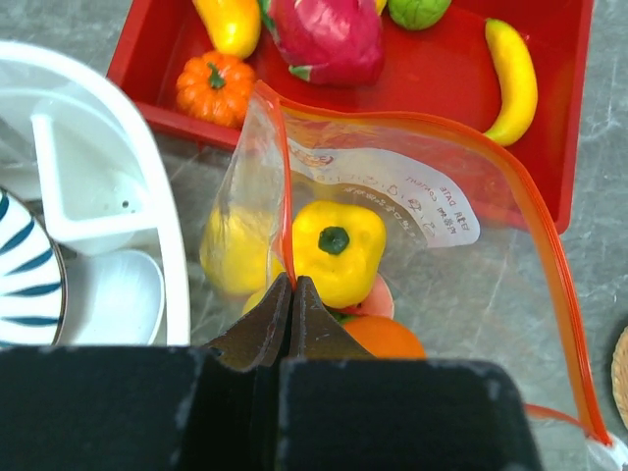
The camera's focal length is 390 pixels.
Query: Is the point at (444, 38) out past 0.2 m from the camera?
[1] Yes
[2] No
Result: 1
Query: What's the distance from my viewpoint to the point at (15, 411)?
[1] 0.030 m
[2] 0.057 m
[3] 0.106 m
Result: 1
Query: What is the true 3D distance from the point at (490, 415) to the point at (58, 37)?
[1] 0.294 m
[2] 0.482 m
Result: 2
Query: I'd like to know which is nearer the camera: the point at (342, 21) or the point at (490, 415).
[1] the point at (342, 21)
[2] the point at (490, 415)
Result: 2
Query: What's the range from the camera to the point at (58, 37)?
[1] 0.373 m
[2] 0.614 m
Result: 1
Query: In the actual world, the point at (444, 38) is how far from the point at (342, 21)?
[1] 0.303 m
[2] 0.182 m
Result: 2
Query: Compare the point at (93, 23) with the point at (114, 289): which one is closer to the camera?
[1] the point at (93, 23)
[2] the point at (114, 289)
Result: 2
